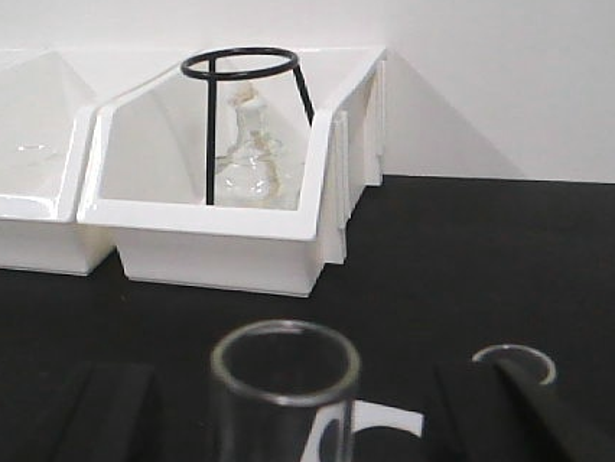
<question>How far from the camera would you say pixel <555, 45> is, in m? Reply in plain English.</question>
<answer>In this image, the depth of pixel <555, 45> is roughly 0.540 m.</answer>
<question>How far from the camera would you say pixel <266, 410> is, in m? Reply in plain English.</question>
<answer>In this image, the depth of pixel <266, 410> is roughly 0.115 m.</answer>
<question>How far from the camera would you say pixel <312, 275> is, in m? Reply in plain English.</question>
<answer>In this image, the depth of pixel <312, 275> is roughly 0.442 m.</answer>
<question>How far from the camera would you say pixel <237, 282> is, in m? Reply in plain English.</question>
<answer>In this image, the depth of pixel <237, 282> is roughly 0.449 m.</answer>
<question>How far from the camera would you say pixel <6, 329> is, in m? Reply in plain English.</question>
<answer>In this image, the depth of pixel <6, 329> is roughly 0.430 m.</answer>
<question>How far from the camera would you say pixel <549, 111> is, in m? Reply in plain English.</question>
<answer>In this image, the depth of pixel <549, 111> is roughly 0.562 m.</answer>
